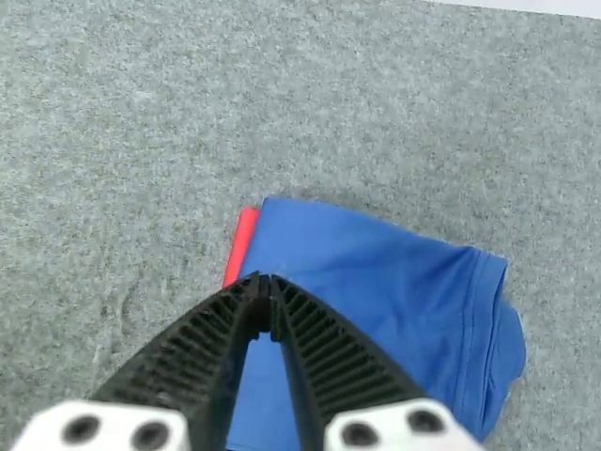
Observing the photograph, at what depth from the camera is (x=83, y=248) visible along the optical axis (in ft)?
0.97

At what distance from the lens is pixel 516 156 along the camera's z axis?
34.0 cm

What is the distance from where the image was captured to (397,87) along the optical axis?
0.34m

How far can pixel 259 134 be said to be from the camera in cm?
32.4

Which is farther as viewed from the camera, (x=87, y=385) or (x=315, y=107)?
(x=315, y=107)

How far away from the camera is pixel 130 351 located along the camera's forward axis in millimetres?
283

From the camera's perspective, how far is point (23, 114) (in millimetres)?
307

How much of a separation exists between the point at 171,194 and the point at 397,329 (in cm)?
18.2

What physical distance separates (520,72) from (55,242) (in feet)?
1.25

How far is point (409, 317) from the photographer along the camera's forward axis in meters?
0.28

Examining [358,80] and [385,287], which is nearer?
[385,287]

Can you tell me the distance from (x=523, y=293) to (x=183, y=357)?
302 mm

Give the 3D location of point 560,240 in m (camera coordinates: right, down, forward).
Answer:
(0.206, 0.016, 0.333)

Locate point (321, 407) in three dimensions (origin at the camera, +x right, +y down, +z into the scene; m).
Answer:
(0.005, 0.037, 0.085)

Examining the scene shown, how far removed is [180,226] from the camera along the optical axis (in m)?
0.30

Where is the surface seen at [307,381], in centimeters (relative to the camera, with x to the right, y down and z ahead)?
(0.3, 3.4, 9.1)

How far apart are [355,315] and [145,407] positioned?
0.20m

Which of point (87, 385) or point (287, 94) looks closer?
point (87, 385)

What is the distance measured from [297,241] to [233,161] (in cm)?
8.4

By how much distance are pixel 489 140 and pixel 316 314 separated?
28.6cm

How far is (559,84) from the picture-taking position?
1.165ft
